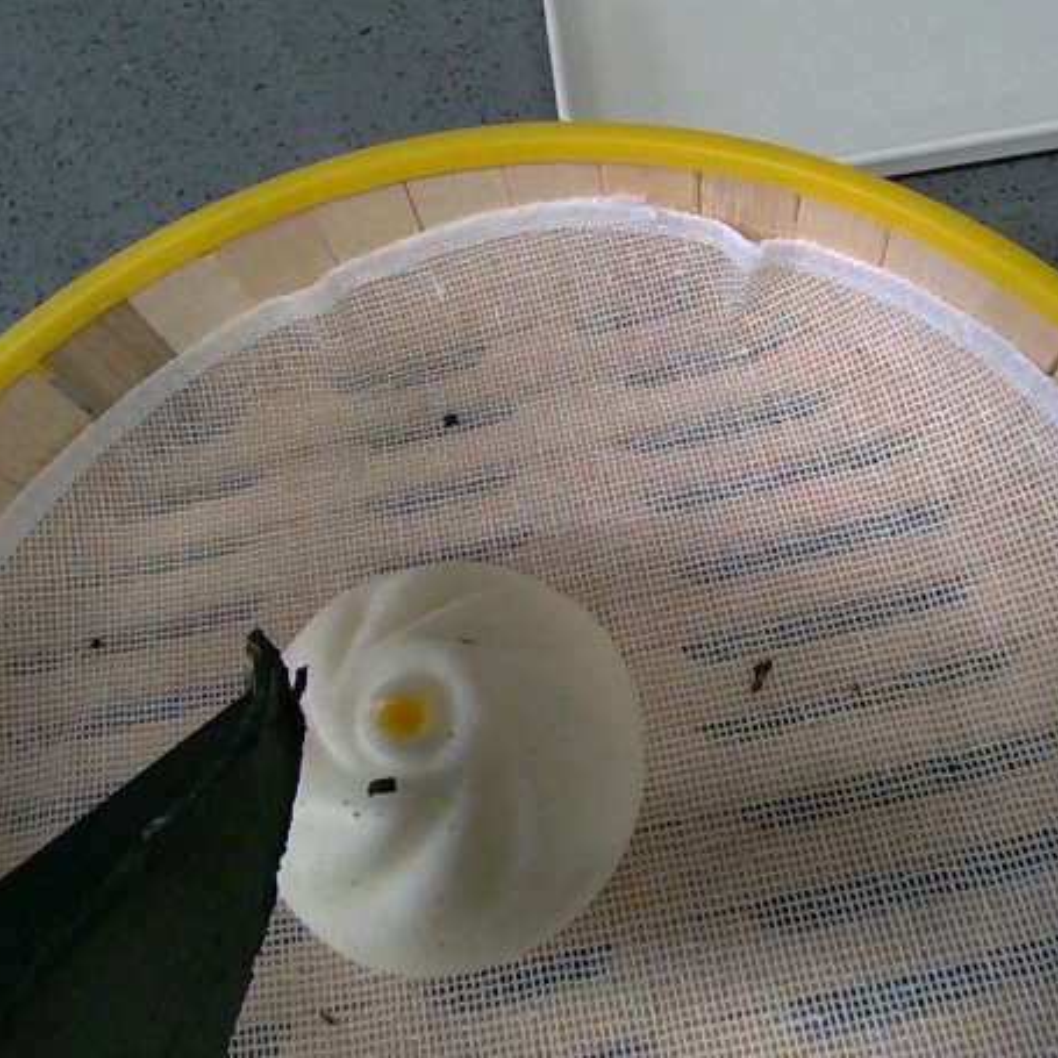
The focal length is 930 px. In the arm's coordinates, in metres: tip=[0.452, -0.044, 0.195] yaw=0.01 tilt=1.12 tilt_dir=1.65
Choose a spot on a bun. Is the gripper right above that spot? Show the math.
Bun: at (459, 766)
Going straight down, the gripper lands at: (687, 822)
Offset right in the picture ≈ -0.027 m
Offset up in the picture ≈ -0.002 m
Picture right, in the arm's axes = (cos(yaw), sin(yaw)) = (cos(0.01), sin(0.01)) = (1.000, 0.010)
Picture up, in the arm's axes = (-sin(yaw), cos(yaw)) = (-0.010, 1.000)
Move = offset right × picture right + offset up × picture up = -0.027 × (1.000, 0.010) + (-0.002) × (-0.010, 1.000) = (-0.027, -0.002) m
Target = tip + move = (0.452, -0.044) + (-0.027, -0.002) = (0.425, -0.046) m
Length of the move = √((-0.027)² + (-0.002)²) = 0.027 m
Lined up (within 0.02 m)? 0.027 ≥ 0.02, so no
